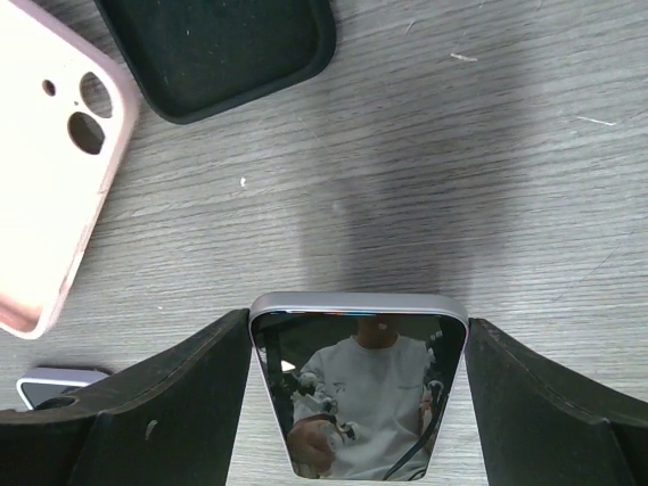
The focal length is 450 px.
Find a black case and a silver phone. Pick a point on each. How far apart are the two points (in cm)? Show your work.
Black case: pixel (203, 57), depth: about 15.6 cm
Silver phone: pixel (360, 367), depth: about 15.4 cm
Gap across the image: about 12.2 cm
Depth gap = 15.6 - 15.4 = 0.2 cm
Total distance = sqrt(gap across the image^2 + depth gap^2) = sqrt(12.2^2 + 0.2^2) = 12.2 cm
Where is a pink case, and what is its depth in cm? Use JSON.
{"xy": [54, 182], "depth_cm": 20.1}
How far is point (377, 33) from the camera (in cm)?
14.3
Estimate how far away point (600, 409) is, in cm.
7.2
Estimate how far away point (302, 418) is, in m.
0.17
